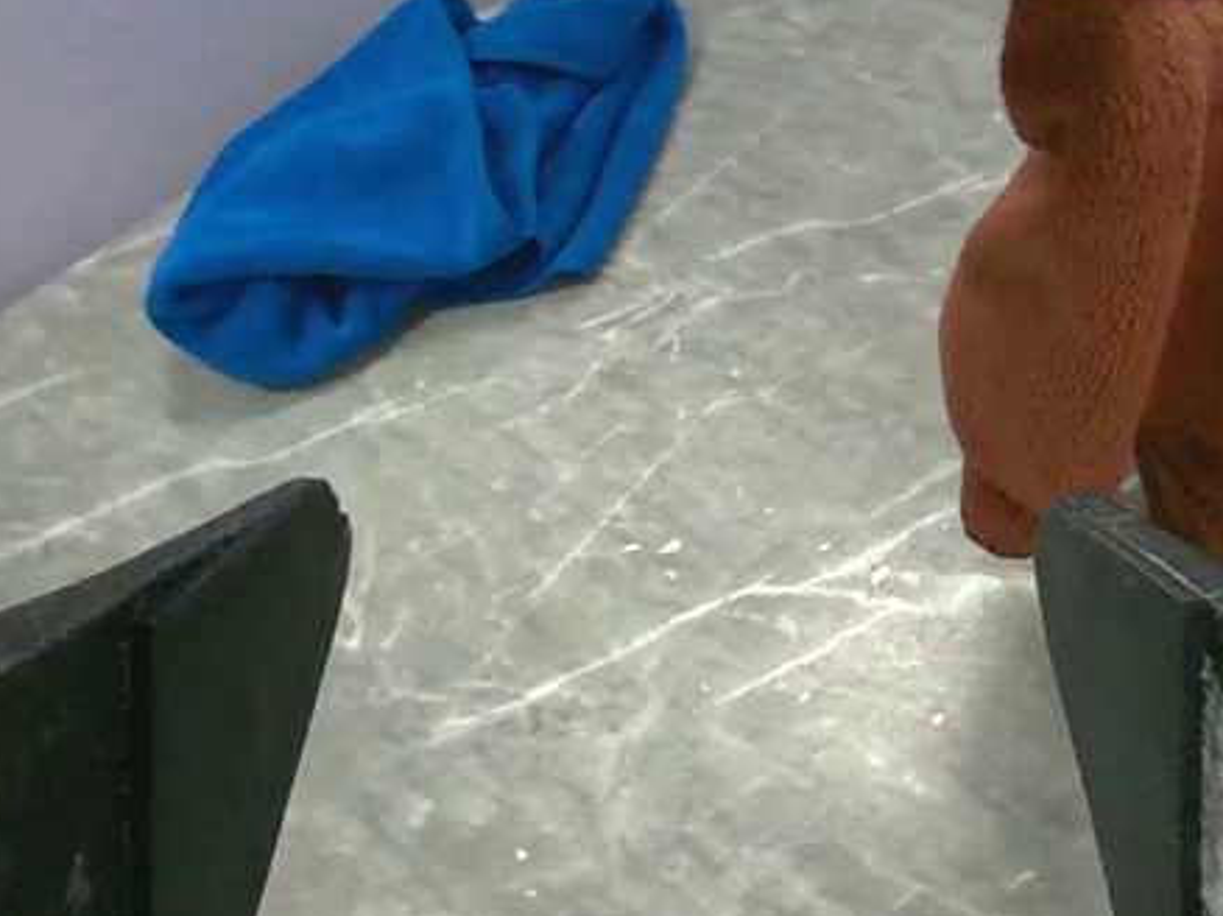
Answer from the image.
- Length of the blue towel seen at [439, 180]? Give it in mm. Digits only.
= 229
